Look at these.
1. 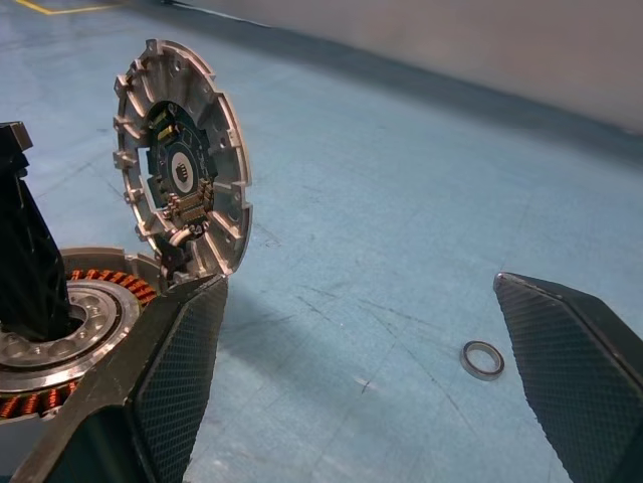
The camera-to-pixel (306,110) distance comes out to 424 millimeters.
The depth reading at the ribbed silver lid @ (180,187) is 166 millimeters.
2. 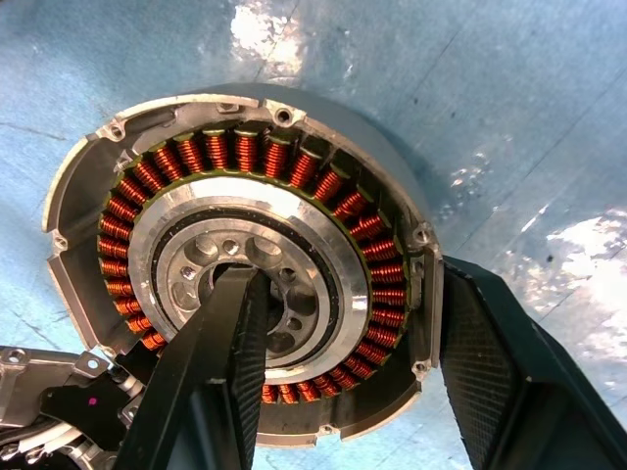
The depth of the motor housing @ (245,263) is 94 millimeters.
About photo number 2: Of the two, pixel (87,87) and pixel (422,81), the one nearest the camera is pixel (422,81).
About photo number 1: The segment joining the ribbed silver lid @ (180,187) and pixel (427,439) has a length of 150 millimeters.
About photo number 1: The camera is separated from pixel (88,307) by 164 millimeters.
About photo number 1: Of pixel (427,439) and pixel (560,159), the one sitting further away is pixel (560,159).
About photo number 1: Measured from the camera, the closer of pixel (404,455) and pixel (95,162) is pixel (404,455).
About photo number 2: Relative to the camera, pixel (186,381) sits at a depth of 60 millimeters.
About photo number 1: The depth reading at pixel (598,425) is 67 millimeters.
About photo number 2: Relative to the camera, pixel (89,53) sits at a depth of 115 millimeters.
